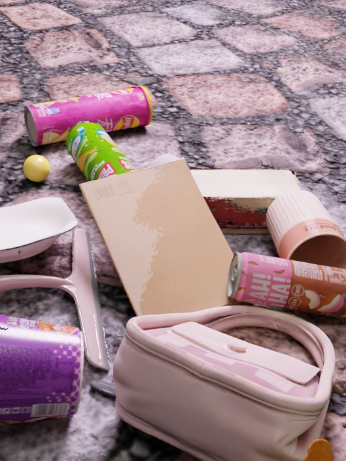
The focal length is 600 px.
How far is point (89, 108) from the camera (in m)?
0.991
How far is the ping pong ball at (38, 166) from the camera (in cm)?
90.8
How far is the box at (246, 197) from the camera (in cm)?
84.5
